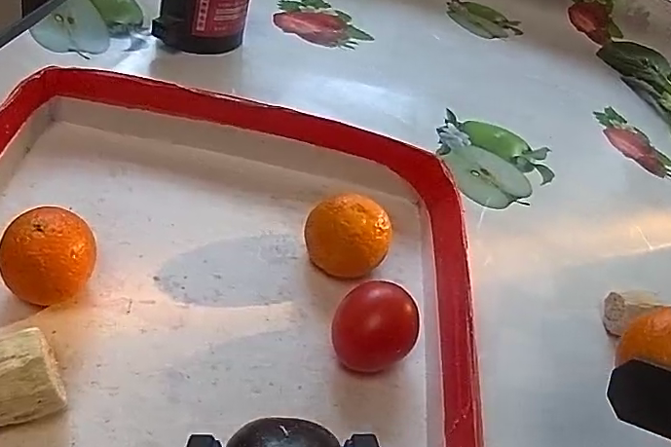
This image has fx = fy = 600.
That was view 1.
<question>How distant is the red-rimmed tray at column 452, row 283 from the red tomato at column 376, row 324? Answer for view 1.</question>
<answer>About 4.9 centimetres.</answer>
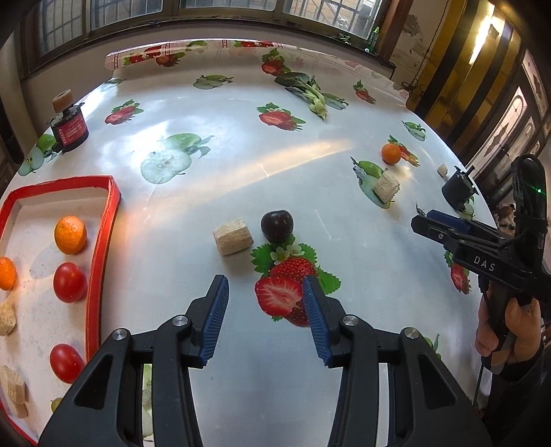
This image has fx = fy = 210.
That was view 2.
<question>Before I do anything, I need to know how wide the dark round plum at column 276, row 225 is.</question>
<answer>About 2.7 centimetres.</answer>
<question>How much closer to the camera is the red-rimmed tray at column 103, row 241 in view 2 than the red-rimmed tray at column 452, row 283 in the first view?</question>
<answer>9.9 centimetres.</answer>
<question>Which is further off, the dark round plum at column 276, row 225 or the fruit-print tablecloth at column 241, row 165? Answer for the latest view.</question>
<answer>The fruit-print tablecloth.</answer>
